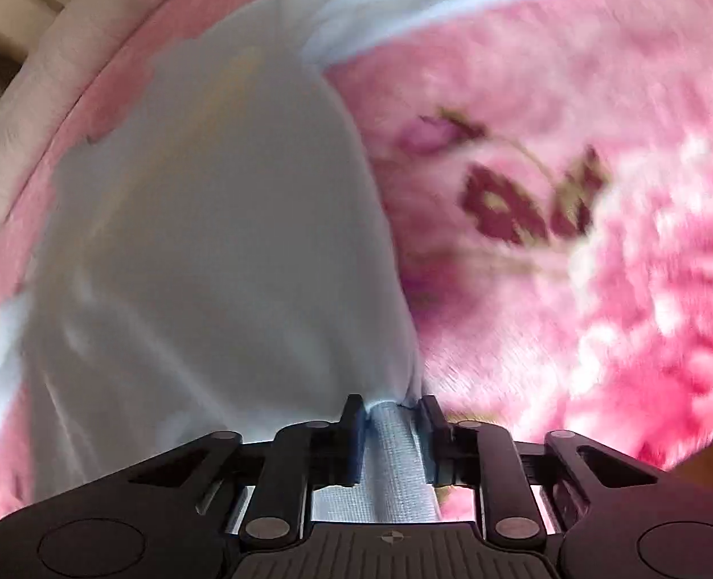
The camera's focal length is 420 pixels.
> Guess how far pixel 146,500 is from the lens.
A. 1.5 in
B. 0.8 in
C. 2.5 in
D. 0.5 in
C
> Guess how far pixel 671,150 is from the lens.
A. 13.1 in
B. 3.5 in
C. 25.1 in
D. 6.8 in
D
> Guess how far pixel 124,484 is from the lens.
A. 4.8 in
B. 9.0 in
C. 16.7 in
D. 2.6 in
D
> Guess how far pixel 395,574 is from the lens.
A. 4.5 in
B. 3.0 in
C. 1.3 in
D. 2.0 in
D
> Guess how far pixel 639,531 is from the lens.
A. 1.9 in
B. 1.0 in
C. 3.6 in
A
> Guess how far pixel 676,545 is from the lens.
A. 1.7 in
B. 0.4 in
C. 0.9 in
A
